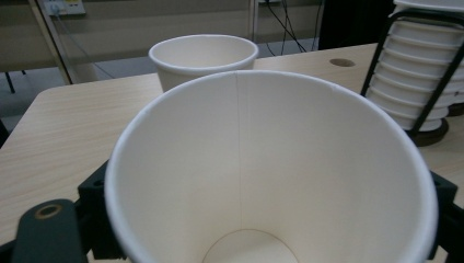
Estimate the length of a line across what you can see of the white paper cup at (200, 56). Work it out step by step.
Actual span: about 8.4 cm
Endpoints: (156, 68), (253, 42)
Span in pixels = sqrt((253 - 156)^2 + (68 - 42)^2) = 100 px
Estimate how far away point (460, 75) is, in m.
0.22
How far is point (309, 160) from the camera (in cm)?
10.5
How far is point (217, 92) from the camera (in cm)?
10.1
